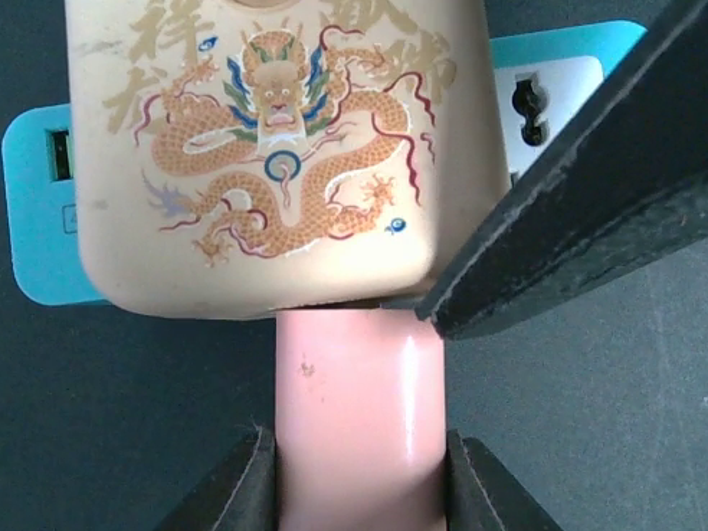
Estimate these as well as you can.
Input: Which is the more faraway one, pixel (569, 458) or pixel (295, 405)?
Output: Pixel (569, 458) is further.
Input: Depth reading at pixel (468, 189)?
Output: It's about 6.8 cm away.
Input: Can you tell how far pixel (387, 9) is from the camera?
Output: About 6.9 cm from the camera.
